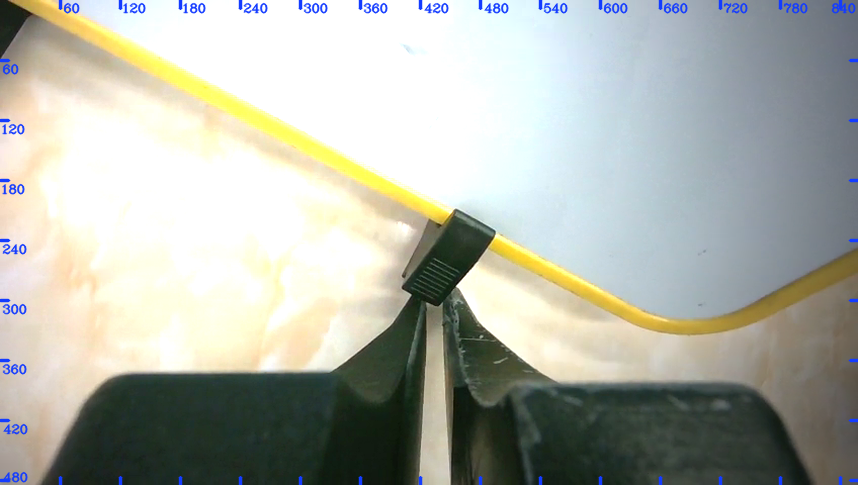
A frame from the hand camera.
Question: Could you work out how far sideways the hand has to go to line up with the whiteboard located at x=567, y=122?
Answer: The lateral move that lines the hand up with the whiteboard located at x=567, y=122 is 3.6 centimeters right.

